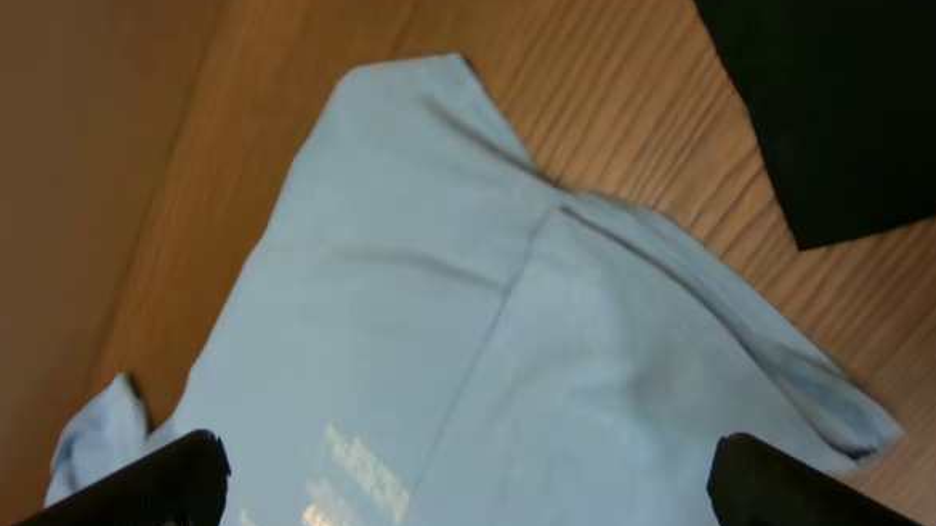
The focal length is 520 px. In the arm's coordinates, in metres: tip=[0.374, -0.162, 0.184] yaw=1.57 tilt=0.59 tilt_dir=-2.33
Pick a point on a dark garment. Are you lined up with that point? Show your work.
Dark garment: pixel (855, 56)
Going straight down, the gripper lands at: (633, 326)
Offset right in the picture ≈ 0.090 m
Offset up in the picture ≈ 0.122 m
Picture right, in the arm's axes = (cos(yaw), sin(yaw)) = (cos(1.57), sin(1.57)) = (0.001, 1.000)
Picture up, in the arm's axes = (-sin(yaw), cos(yaw)) = (-1.000, 0.001)
Move = offset right · picture right + offset up · picture up = 0.090 · (0.001, 1.000) + 0.122 · (-1.000, 0.001) = (-0.122, 0.090) m
New position = tip + move = (0.374, -0.162) + (-0.122, 0.090) = (0.252, -0.072) m
Length of the move = √((-0.122)² + 0.090²) = 0.152 m
Lined up (within 0.02 m)? 0.152 ≥ 0.02, so no
